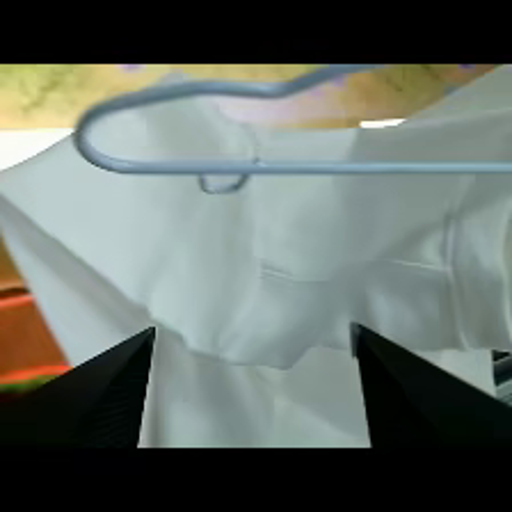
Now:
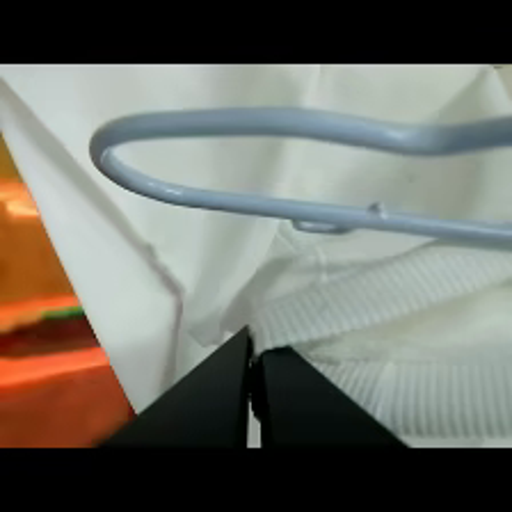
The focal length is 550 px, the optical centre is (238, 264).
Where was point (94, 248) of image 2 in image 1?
[69, 327]
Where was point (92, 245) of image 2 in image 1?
[67, 325]
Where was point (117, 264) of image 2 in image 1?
[90, 338]
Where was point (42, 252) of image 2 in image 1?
[27, 336]
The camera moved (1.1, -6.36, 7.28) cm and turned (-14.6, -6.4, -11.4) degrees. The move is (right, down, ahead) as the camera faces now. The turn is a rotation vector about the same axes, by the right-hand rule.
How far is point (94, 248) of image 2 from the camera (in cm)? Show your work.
Match in image 1: (69, 327)
Lens distortion: small
Corrected for the turn = (69, 327) rotated by (14.6, 6.4, 11.4) degrees = (138, 159)
Shift in y = 159 - 248 = -89 px
Pixels from centre = 159 - 264 = -105 px
Depth = (focal length * move down - pixels from centre * move ahead) / shift = (550 * (-6.36) - (-105) * 7.28) / (-89) = (-3498 - (-764.4)) / (-89) = -2733.6 / (-89) = 30.7 cm
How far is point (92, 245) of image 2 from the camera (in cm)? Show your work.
Match in image 1: (67, 325)
Lens distortion: small
Corrected for the turn = (67, 325) rotated by (14.6, 6.4, 11.4) degrees = (136, 157)
Shift in y = 157 - 245 = -88 px
Pixels from centre = 157 - 264 = -107 px
Depth = (focal length * move down - pixels from centre * move ahead) / shift = (550 * (-6.36) - (-107) * 7.28) / (-88) = (-3498 - (-778.96)) / (-88) = -2719.04 / (-88) = 30.9 cm
